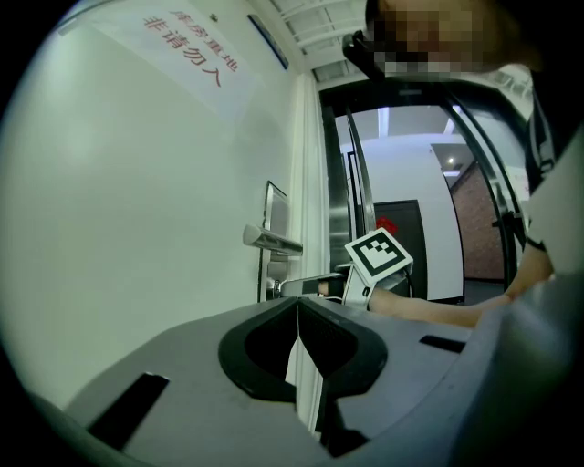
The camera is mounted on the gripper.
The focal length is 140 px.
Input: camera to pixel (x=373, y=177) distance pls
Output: 3.151 metres, roughly.
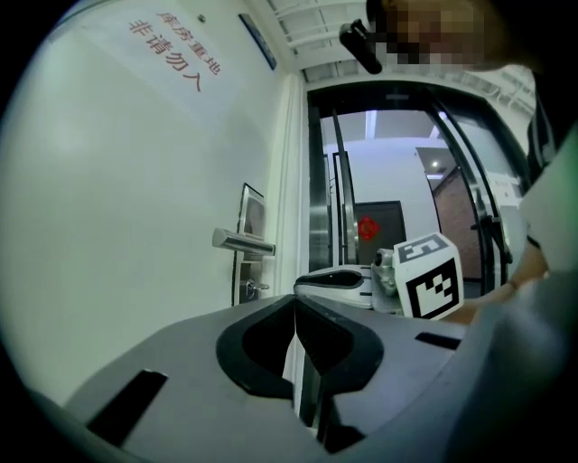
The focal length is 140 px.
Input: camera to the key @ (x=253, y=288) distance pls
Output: 0.252 metres, roughly.
